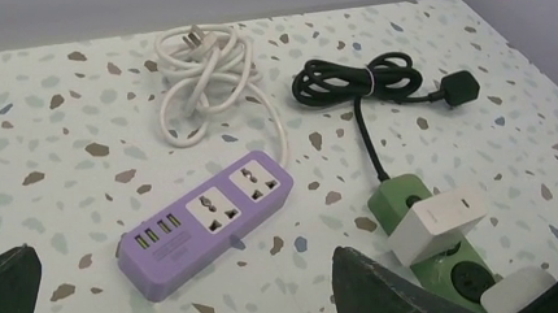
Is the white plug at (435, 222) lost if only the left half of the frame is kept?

yes

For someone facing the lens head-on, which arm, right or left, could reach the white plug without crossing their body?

left

